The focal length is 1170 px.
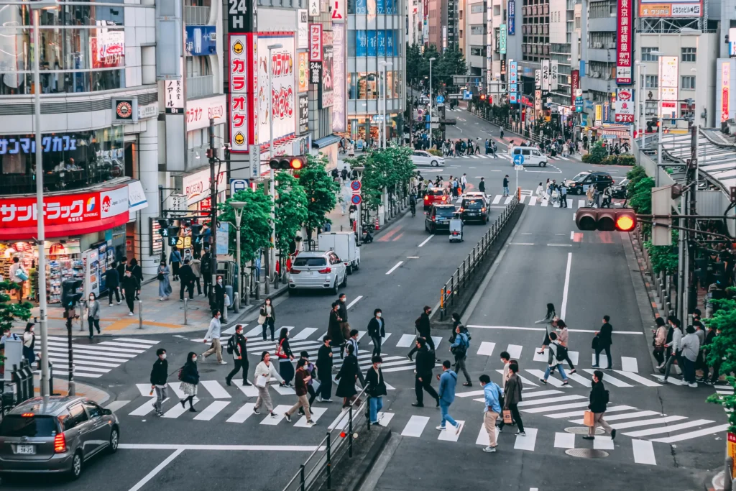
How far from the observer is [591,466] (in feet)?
80.7

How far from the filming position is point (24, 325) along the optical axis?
40.3 meters

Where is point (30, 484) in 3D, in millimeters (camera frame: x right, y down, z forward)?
(-6642, 4711, 22938)

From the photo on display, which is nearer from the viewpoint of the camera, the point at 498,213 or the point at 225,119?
the point at 225,119

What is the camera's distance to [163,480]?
2320 centimetres

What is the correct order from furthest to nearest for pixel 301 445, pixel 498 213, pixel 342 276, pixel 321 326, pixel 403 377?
pixel 498 213 > pixel 342 276 > pixel 321 326 > pixel 403 377 > pixel 301 445

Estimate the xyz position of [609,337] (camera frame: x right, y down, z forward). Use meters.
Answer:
(7.05, 2.69, 34.06)

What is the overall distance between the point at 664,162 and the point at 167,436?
34189 millimetres

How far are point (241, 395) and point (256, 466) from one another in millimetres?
6516

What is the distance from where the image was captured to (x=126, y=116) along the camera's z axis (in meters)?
46.5

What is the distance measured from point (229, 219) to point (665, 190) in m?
24.0

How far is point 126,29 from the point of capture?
158 feet

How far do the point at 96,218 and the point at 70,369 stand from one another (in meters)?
15.0

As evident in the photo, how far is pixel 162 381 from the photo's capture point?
28531 mm

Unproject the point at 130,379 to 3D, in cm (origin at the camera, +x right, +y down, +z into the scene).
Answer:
(-666, 377, 3269)

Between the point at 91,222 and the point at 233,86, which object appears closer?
the point at 91,222

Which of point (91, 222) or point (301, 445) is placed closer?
point (301, 445)

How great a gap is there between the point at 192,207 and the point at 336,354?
945 inches

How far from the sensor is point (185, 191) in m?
54.9

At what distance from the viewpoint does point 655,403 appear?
30.5 meters

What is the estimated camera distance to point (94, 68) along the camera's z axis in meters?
45.3

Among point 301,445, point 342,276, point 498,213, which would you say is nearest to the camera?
point 301,445

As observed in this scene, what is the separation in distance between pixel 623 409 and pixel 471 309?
14624mm
